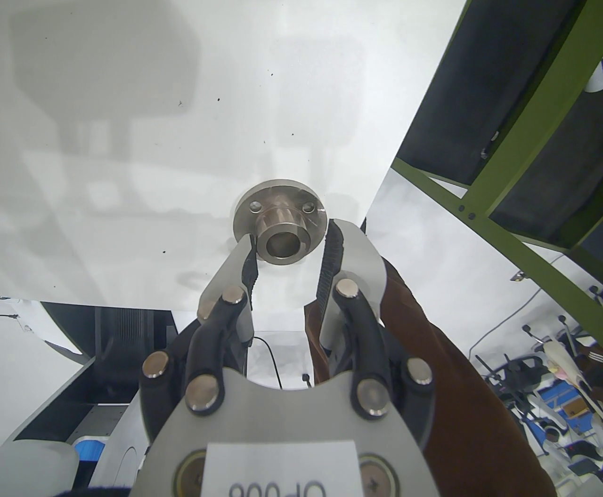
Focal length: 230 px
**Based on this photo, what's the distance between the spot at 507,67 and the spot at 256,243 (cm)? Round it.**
84 cm

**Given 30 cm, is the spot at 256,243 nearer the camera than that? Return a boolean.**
true

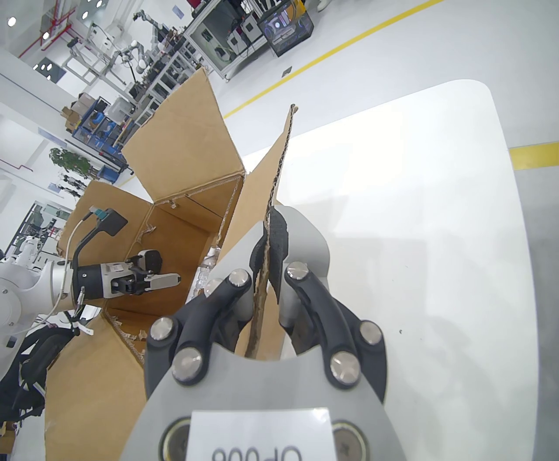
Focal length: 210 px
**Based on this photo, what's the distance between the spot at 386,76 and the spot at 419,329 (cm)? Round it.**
156 cm

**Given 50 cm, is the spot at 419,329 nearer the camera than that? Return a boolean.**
true

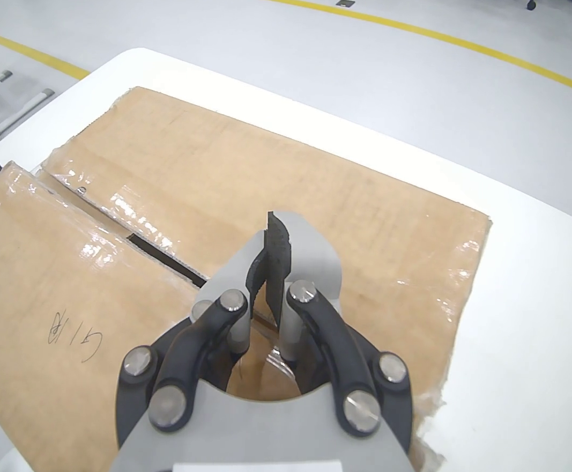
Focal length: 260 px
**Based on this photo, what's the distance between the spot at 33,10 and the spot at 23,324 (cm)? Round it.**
407 cm

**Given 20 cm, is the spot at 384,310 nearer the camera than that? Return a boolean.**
true

